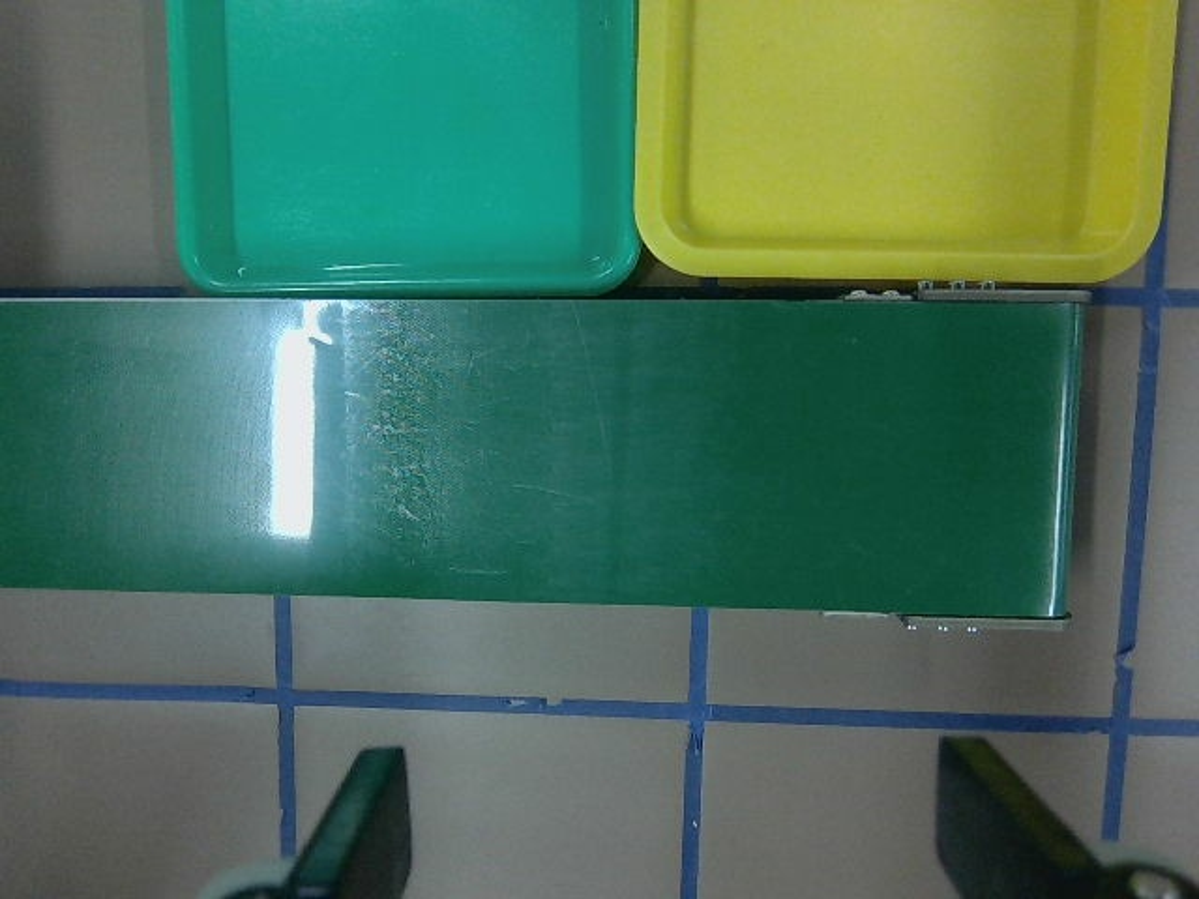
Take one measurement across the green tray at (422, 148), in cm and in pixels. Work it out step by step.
Physical span ≈ 24.7 cm
Edge pixels: (175, 147), (632, 147)
Span in the image = 632 - 175 = 457 px
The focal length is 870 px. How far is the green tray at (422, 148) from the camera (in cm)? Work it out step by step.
Distance = focal length * physical span / span in the image = 870 * 24.7 / 457 = 47.0 cm
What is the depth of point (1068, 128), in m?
0.46
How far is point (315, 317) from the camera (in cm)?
43.1
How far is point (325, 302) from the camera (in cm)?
43.0
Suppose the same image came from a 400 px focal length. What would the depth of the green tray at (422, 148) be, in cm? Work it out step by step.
Distance = focal length * physical span / span in the image = 400 * 24.7 / 457 = 21.6 cm
